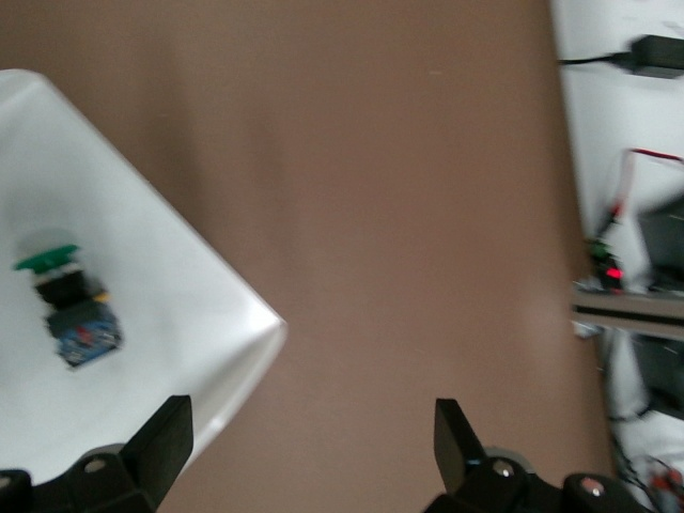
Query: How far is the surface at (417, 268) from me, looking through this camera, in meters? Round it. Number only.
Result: 0.47
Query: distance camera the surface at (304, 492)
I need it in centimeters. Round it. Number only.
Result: 42
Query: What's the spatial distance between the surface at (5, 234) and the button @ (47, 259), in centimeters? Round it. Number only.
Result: 4
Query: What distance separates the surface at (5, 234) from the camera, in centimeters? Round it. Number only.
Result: 32
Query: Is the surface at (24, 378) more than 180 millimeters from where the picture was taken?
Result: Yep.
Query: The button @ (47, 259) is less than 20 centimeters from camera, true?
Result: Nope.
